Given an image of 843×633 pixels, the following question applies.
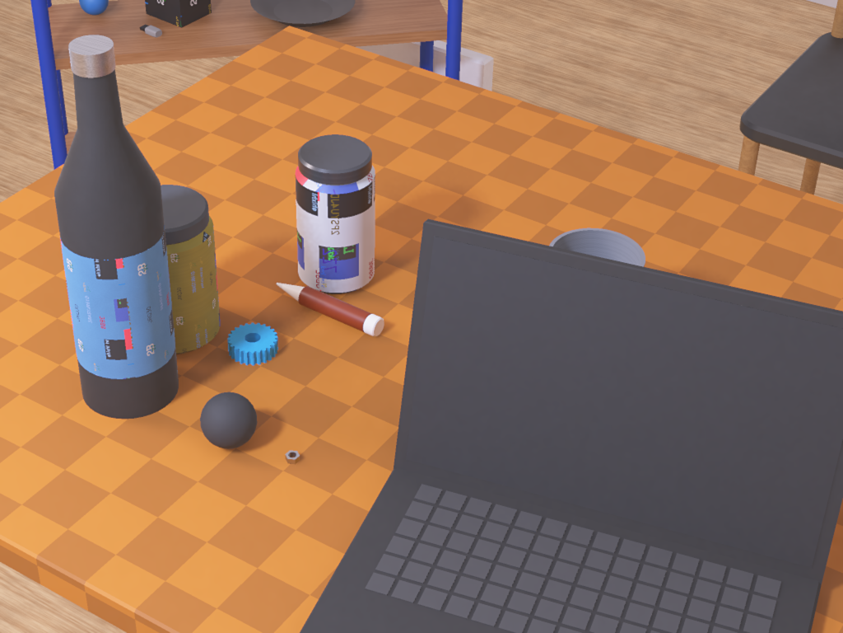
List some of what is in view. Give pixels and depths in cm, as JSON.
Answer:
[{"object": "bottle", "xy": [114, 250], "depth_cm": 110.8}, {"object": "marker", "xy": [335, 309], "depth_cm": 129.8}]

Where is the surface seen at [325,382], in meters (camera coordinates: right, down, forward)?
(-0.077, 0.053, 1.243)

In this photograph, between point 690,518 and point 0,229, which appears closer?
point 690,518

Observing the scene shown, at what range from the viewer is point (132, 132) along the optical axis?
155.3 centimetres

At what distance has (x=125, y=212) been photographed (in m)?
1.094

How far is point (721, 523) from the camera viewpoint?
107.3 cm

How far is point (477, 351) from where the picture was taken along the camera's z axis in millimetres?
1093

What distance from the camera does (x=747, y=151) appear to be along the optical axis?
254.3 cm

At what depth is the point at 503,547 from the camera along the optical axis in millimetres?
1082

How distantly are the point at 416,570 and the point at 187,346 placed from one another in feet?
1.017

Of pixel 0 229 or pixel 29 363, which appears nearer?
pixel 29 363

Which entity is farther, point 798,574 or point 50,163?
point 50,163

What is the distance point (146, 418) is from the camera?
3.946ft

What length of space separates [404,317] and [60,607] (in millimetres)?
1153

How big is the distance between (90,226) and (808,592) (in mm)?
559

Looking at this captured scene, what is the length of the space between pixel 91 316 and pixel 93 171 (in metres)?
0.120

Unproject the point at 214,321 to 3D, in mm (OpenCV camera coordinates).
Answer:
(-170, 4, 1269)

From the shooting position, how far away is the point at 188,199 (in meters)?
1.227
